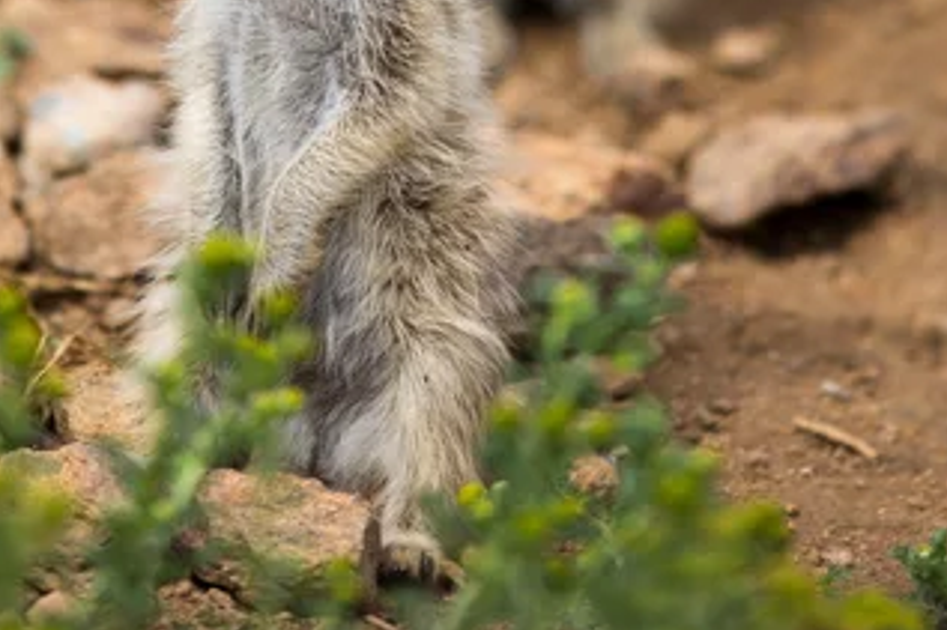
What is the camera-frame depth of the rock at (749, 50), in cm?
885.9
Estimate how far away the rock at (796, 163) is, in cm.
777.0
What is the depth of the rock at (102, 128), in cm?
744.5
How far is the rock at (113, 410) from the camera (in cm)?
624.2
